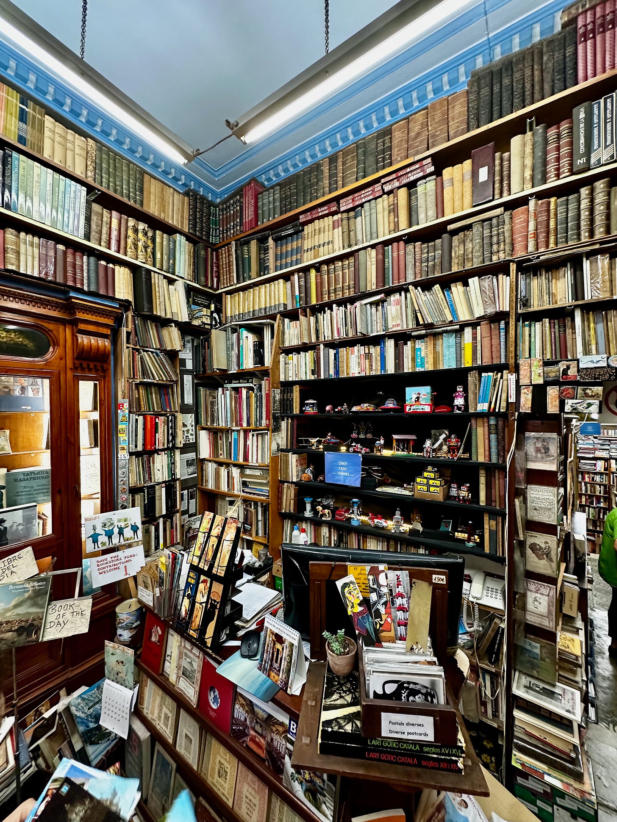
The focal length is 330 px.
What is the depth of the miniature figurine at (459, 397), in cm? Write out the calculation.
Opposite edges: (460, 385), (458, 412)
Real size ≈ 16.9 cm
Size in the image = √((460 - 458)² + (412 - 385)²) = 27 px
Depth = focal length · real size / size in the image = 330 · 16.9 / 27 = 206.6 cm
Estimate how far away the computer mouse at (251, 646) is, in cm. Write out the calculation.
Opposite edges: (252, 629), (249, 659)
Real size ≈ 11.1 cm
Size in the image = √((252 - 249)² + (659 - 629)²) = 30 px
Depth = focal length · real size / size in the image = 330 · 11.1 / 30 = 122.1 cm
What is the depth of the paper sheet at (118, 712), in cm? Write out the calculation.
Opposite edges: (136, 686), (124, 738)
Real size ≈ 24.4 cm
Size in the image = √((136 - 124)² + (738 - 686)²) = 53 px
Depth = focal length · real size / size in the image = 330 · 24.4 / 53 = 151.9 cm
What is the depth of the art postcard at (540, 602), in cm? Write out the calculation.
Opposite edges: (540, 582), (540, 626)
Real size ≈ 22.3 cm
Size in the image = 626 - 582 = 44 px
Depth = focal length · real size / size in the image = 330 · 22.3 / 44 = 167.2 cm
